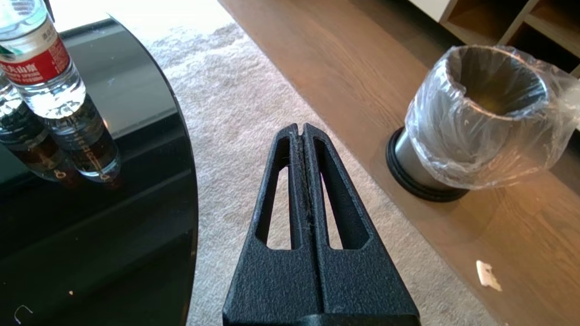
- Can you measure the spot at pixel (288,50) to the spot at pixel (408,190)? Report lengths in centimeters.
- 57.0 centimeters
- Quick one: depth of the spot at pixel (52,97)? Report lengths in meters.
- 0.358 meters
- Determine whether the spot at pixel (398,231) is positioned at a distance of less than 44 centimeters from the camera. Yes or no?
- No
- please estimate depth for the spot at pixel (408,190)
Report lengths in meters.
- 0.913 meters
